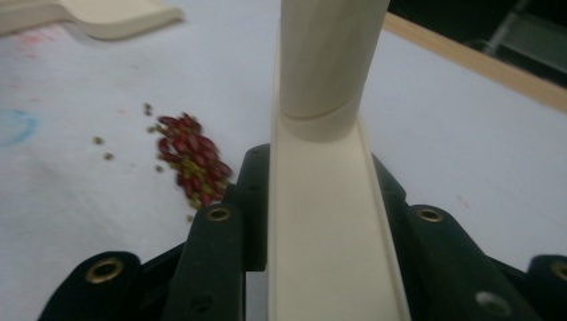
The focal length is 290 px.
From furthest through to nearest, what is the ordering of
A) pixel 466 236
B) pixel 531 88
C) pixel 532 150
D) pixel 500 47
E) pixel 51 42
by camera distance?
1. pixel 500 47
2. pixel 531 88
3. pixel 51 42
4. pixel 532 150
5. pixel 466 236

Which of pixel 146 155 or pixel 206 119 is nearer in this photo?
pixel 146 155

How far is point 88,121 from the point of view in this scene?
228 mm

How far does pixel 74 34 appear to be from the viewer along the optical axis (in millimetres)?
303

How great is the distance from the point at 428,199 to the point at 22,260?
257 millimetres

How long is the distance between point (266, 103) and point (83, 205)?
15.7 cm

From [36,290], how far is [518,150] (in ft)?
1.177

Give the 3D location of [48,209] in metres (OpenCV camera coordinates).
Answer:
(-0.146, 0.031, 0.179)

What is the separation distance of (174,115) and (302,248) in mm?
203

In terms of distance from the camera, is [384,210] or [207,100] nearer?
[384,210]

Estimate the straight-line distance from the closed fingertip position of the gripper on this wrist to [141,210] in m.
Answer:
0.125

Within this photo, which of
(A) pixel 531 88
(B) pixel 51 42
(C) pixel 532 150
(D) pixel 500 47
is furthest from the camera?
(D) pixel 500 47

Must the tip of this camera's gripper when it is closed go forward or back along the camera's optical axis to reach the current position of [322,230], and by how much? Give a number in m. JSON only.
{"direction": "back", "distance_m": 0.040}

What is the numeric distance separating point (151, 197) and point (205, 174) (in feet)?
0.122

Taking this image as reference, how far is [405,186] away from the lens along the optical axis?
0.217m

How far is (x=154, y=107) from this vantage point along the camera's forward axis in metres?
0.244

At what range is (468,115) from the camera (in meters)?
0.278

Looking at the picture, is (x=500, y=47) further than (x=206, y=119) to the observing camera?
Yes

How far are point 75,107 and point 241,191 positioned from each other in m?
0.226

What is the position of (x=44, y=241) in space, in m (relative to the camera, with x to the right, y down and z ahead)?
(-0.138, 0.047, 0.167)

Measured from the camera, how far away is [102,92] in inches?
9.84

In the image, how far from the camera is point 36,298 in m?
0.148

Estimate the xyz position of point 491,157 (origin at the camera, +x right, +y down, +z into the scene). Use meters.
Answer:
(0.177, -0.003, 0.246)

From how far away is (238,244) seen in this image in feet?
0.204

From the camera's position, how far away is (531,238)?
0.654ft

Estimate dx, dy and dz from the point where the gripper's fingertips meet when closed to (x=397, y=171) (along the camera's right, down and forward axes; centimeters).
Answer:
(8.0, 0.2, 11.3)

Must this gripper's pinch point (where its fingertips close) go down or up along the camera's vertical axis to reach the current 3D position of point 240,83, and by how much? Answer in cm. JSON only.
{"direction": "up", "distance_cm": 7.9}
